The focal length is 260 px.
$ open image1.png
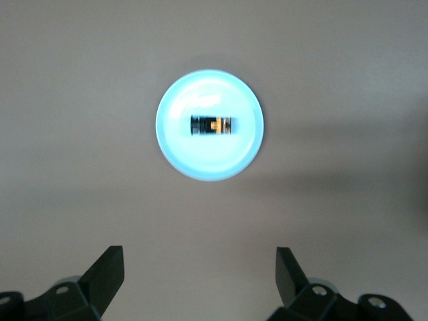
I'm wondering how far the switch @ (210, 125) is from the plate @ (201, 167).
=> About 8.3cm.
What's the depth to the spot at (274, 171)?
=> About 46.0cm.
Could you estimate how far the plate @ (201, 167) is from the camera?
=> About 46.5cm.
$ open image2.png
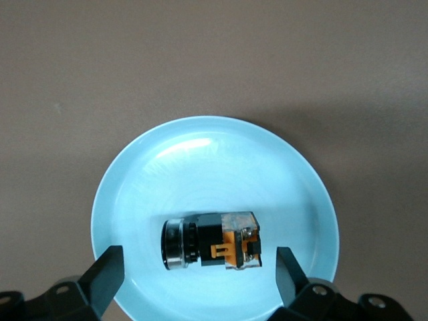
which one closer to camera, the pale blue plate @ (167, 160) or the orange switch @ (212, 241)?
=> The orange switch.
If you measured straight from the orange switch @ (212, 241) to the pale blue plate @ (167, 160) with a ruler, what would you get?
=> About 6.9cm.
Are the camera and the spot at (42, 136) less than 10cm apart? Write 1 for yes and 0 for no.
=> 0
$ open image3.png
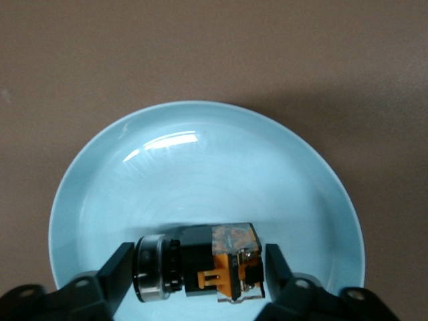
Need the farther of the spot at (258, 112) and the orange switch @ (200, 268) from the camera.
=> The spot at (258, 112).
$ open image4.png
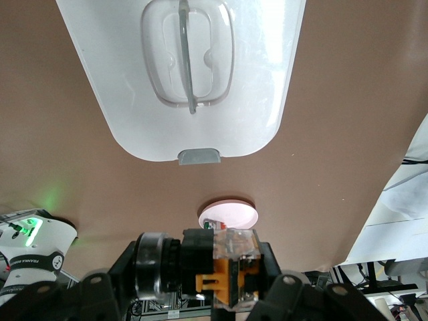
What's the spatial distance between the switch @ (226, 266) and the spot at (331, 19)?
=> About 43.9cm.
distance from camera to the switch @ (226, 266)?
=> About 12.1cm.
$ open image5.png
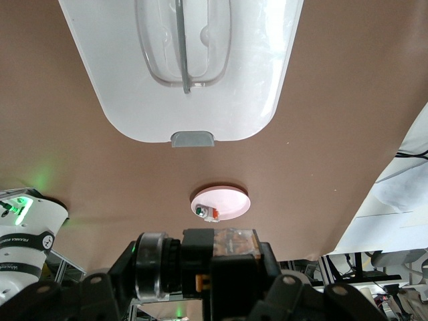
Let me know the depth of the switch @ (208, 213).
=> About 84.2cm.
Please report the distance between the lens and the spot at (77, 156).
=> About 62.9cm.
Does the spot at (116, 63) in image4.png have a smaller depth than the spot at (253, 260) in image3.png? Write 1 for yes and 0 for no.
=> 0
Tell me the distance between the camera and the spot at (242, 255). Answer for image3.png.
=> About 12.7cm.
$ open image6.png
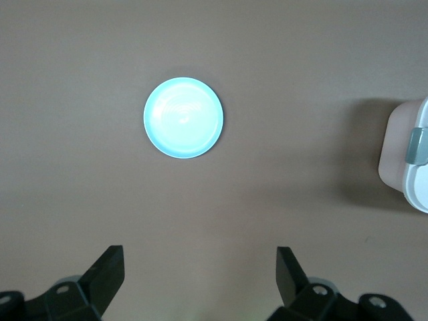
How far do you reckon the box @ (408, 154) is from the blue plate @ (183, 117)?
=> About 45.6cm.
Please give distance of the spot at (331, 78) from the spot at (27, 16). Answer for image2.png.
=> About 24.2cm.
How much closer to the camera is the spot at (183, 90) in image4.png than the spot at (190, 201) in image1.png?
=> 17.2cm.
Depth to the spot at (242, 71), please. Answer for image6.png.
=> About 59.4cm.
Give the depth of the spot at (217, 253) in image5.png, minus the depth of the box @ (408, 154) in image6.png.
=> -33.5cm.
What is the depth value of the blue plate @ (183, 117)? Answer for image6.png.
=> About 60.6cm.
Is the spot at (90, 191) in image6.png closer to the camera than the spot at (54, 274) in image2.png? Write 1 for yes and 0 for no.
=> 0
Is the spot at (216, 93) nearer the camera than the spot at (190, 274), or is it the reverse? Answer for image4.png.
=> The spot at (190, 274).
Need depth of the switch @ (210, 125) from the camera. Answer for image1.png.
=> About 42.1cm.
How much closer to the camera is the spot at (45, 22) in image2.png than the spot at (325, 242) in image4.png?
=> 82.9cm.
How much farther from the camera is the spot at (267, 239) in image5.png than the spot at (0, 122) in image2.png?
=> 86.3cm.
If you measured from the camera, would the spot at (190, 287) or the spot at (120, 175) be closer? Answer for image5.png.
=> The spot at (190, 287).
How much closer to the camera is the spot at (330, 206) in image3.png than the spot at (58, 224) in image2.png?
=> 8.5cm.
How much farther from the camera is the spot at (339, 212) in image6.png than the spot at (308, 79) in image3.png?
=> 48.5cm.
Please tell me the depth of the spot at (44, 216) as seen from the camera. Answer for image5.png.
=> About 73.1cm.
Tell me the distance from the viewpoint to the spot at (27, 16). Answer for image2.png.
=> About 20.7cm.
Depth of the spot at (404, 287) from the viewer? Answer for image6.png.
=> About 65.1cm.
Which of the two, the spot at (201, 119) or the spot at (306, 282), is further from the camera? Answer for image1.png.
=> The spot at (201, 119).
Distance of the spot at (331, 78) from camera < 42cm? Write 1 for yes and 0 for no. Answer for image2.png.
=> 1
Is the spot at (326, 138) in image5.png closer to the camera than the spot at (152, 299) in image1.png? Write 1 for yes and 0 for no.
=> 0
